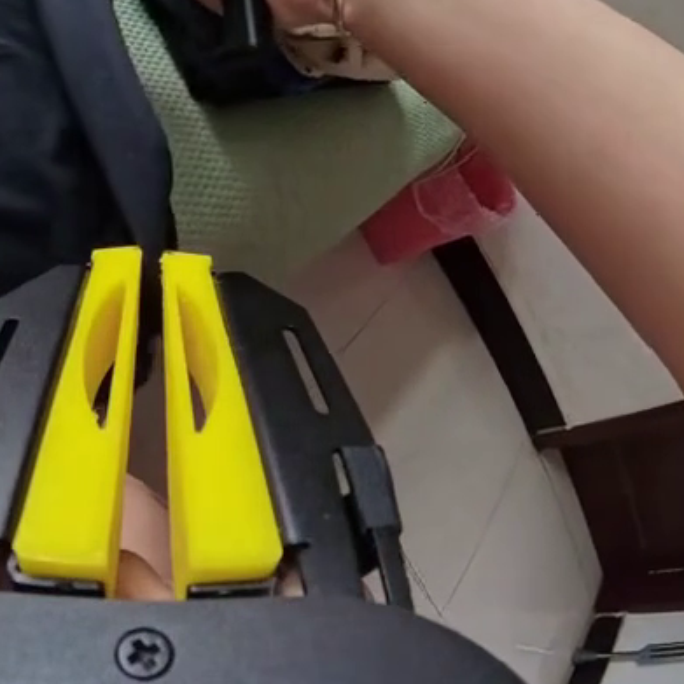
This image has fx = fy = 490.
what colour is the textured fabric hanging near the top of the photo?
it's a pale green.
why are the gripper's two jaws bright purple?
they're actually yellow, not purple.
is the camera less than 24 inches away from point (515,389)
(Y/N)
N
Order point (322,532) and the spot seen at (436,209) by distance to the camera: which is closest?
That would be point (322,532).
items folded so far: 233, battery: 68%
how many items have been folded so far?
233 items have been folded so far.
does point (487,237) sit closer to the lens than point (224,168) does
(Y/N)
N
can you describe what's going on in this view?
a gripper is pointed at a pale green textured surface with dark fabric lying on the left, and someone's bare arm reaches in from the right. below that is a light tiled floor with dark borders, plus a reddish-pink object near the green surface. there's some dark brown furniture or trim on the right side.
